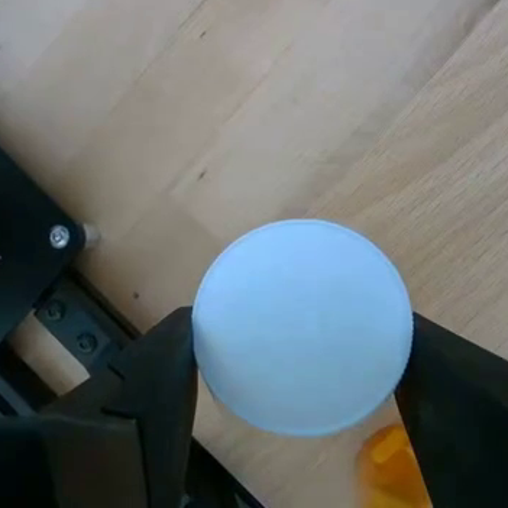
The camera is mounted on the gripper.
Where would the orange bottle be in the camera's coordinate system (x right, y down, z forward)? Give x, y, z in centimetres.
(5.0, 7.7, 15.8)
